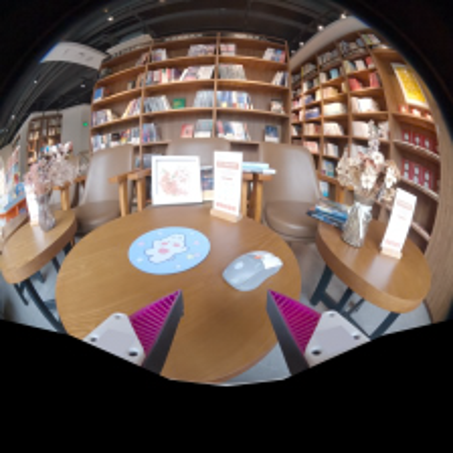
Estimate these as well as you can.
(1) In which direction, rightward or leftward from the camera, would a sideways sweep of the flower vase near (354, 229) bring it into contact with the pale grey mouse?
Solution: leftward
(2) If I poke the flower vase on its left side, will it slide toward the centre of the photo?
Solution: no
